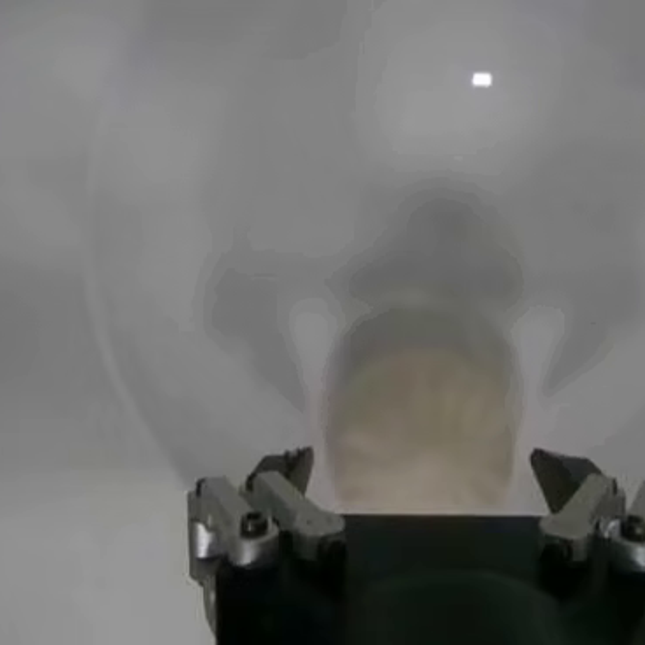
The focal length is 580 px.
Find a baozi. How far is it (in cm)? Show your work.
Pixel: (421, 412)
Edges: (326, 409), (521, 409)
Span in pixels = 521 - 326 = 195 px
True span: about 8.7 cm
Distance = focal length * true span / span in pixels = 580 * 8.7 / 195 = 25.9 cm
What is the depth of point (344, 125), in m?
0.26
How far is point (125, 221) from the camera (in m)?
0.24
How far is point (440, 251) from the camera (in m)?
0.26
